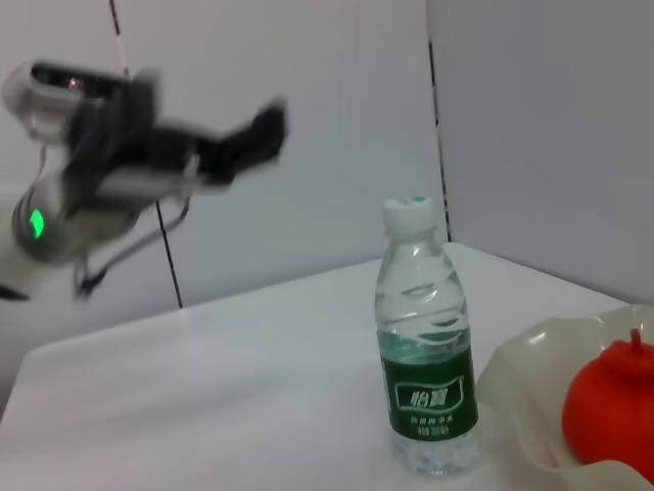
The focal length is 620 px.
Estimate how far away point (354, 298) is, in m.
0.77
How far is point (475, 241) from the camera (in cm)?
88.8
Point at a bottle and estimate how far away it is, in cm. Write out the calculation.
Position in the image: (423, 329)
Endpoints: (379, 343), (470, 331)
Size in the image = √((470 − 379)² + (343 − 331)²) = 92 px
Physical size ≈ 5.7 cm
Distance from the camera = focal length × physical size ÷ size in the image = 620 × 5.7 ÷ 92 = 38.4 cm
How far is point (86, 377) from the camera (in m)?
0.67
